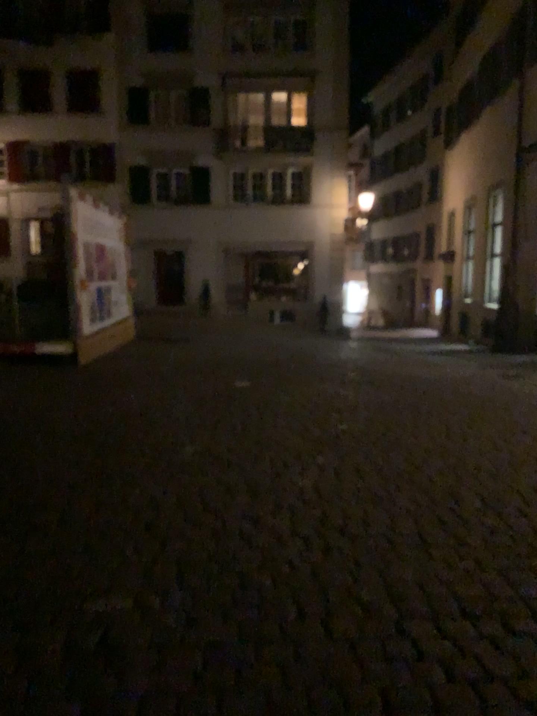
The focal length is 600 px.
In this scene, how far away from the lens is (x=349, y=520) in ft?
11.2

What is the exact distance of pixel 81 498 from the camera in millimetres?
3611

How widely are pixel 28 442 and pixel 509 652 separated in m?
3.64

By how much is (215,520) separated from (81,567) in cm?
81

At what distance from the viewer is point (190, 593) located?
2.62m

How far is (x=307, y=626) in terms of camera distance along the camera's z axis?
2.38 meters

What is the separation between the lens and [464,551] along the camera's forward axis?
306 centimetres

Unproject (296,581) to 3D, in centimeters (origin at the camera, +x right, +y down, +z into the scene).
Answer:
(13, 104, 272)

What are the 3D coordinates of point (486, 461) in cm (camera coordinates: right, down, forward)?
(163, 83, 448)

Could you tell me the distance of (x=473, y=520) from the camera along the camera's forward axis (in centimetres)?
344

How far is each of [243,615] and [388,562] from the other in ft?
2.74

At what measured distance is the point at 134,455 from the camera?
4430mm

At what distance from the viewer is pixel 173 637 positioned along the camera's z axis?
228 centimetres

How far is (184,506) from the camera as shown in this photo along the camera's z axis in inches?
140

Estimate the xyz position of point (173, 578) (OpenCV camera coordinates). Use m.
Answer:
(-0.42, 1.03, 2.73)
